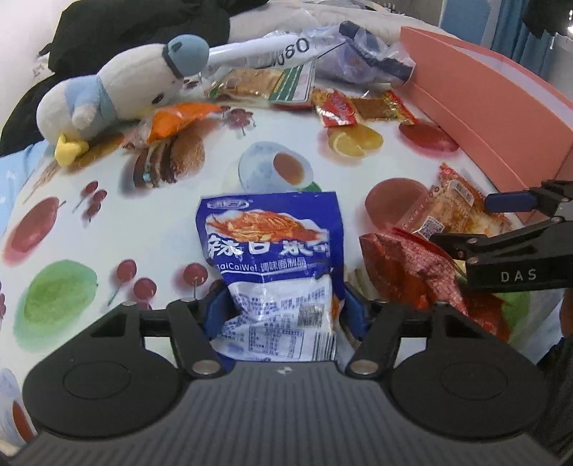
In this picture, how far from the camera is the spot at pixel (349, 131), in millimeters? 293mm or so.
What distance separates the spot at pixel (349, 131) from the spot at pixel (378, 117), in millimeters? It comes to 62mm.
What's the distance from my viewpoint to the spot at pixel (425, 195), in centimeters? Estimated at 22.0cm.
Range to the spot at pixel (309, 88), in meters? Around 0.310m.
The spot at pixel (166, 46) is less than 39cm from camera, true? yes
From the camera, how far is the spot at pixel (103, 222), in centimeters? 20.6cm from the camera.
